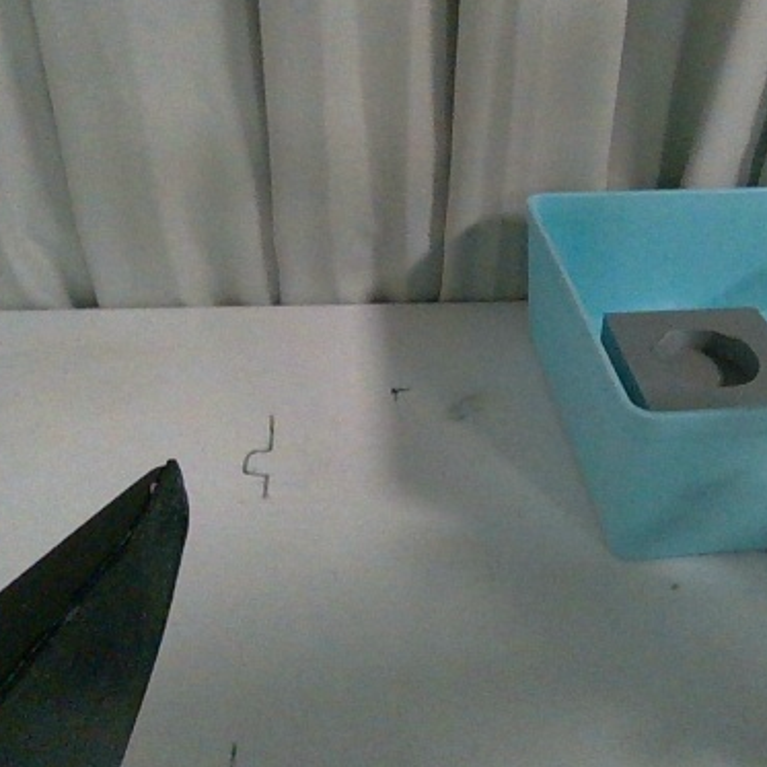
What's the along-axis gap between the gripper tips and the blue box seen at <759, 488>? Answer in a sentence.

The approach-axis offset between the TCP and the blue box seen at <759, 488> is 212mm.

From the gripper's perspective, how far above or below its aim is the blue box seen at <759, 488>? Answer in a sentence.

For the arm to point straight at the blue box seen at <759, 488>, its up/down shift in the gripper's own frame is 199mm down.

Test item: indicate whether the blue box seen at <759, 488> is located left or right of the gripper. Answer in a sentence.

Horizontally, the blue box seen at <759, 488> is offset from the gripper to the right.

